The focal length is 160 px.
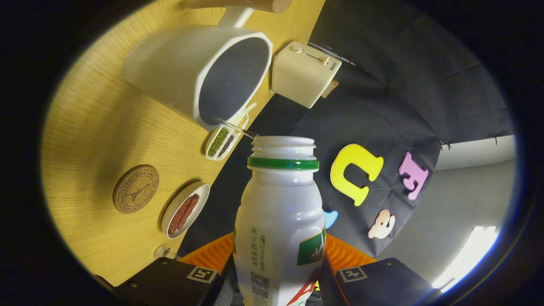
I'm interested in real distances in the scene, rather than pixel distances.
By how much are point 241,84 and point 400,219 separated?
52.54 inches

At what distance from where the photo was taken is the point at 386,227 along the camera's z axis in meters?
0.806

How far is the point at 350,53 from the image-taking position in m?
0.770

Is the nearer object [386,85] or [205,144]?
[205,144]

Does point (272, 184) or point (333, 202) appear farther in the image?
point (333, 202)

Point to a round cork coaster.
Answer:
[136, 189]

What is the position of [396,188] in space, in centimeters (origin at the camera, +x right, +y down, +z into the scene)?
(82.6, 24.9, 82.9)

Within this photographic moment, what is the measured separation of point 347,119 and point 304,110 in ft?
0.838

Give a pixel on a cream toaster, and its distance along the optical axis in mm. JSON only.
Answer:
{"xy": [303, 73], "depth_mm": 381}

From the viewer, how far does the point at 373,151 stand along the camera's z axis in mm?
827

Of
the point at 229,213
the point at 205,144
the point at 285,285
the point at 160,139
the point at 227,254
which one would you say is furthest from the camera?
the point at 229,213

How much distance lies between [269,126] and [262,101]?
0.214m

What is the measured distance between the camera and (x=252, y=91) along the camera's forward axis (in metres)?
0.124

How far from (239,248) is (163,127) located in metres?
0.192

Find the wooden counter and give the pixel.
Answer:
(101,131)

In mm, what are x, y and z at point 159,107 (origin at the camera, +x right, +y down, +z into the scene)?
(-134, -66, 153)

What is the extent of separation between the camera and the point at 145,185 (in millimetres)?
165

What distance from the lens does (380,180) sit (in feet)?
2.699

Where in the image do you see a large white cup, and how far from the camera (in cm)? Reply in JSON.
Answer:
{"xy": [201, 73], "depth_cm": 5.0}

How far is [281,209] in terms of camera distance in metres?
0.075

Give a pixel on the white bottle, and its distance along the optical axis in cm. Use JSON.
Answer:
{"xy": [278, 230], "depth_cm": 7.1}

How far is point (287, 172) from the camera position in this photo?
8.0 centimetres
